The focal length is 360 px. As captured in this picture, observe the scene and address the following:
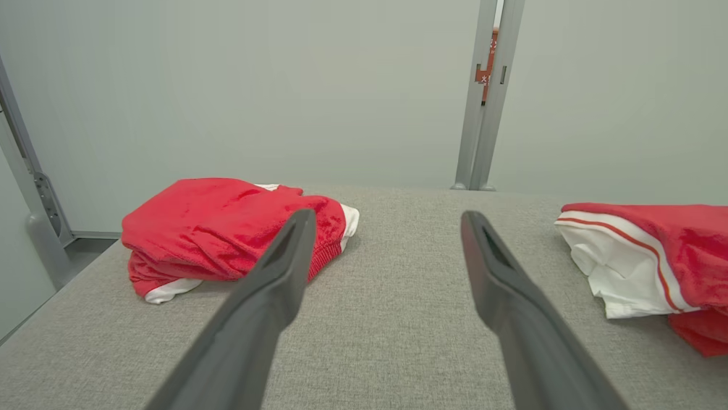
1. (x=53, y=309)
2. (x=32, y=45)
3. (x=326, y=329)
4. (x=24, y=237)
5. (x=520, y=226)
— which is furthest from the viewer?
(x=32, y=45)

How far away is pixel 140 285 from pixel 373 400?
0.684ft

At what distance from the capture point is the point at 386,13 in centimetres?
65.2

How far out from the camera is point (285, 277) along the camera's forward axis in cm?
8.0

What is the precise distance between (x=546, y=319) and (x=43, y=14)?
3.180ft

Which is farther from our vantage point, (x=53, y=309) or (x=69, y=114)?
(x=69, y=114)

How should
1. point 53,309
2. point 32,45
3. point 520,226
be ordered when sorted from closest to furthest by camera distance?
point 53,309 < point 520,226 < point 32,45

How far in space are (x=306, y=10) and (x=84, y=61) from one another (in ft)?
1.526

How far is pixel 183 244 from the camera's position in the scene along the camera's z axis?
281 mm

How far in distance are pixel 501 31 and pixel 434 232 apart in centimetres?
49.8

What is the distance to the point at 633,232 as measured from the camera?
25.9cm

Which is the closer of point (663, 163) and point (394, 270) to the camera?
point (394, 270)

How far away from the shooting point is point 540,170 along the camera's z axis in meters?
0.783

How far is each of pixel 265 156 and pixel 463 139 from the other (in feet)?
1.438

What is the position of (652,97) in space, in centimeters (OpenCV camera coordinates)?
(60.1, -22.5, 69.7)

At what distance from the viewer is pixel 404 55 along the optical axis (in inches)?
26.96

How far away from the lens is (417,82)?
70.7cm

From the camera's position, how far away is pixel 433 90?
71.4 cm

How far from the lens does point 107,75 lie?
721 mm

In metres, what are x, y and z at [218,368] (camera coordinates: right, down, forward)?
(-0.025, 0.028, 0.061)

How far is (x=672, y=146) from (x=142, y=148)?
118.0cm

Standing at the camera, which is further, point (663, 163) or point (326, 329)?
point (663, 163)

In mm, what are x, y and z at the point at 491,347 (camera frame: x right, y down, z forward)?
(91, 102, 248)
